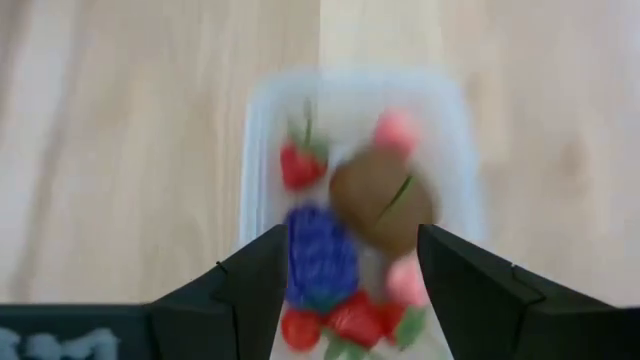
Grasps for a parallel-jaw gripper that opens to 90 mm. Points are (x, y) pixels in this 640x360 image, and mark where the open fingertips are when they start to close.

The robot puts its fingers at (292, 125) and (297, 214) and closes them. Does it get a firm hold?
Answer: No

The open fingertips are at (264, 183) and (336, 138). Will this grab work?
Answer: Yes

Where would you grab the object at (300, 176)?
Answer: [[274, 189], [329, 139]]

